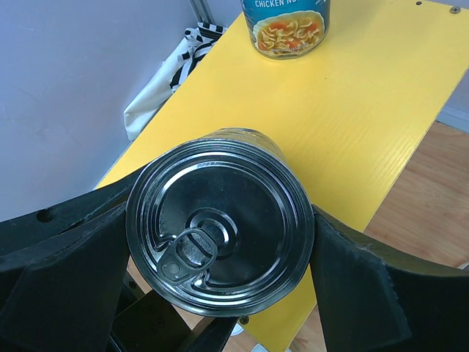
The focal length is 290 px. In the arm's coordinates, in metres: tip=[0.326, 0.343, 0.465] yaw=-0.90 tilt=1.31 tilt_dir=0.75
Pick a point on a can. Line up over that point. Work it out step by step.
Can: at (287, 28)
Going straight down, the gripper lands at: (220, 211)
Gap right in the picture ≈ 0.043 m
Gap up in the picture ≈ 0.186 m
Picture right, in the arm's axes = (cos(yaw), sin(yaw)) = (cos(-0.90), sin(-0.90)) = (0.622, -0.783)
Picture up, in the arm's axes = (-sin(yaw), cos(yaw)) = (0.783, 0.622)
Move = gap right × picture right + gap up × picture up = 0.043 × (0.622, -0.783) + 0.186 × (0.783, 0.622) = (0.172, 0.082) m
New position = tip + move = (0.326, 0.343) + (0.172, 0.082) = (0.498, 0.425) m
Distance to move = √(0.172² + 0.082²) = 0.191 m
Lined up before moving (within 0.02 m)? 0.191 ≥ 0.02, so no
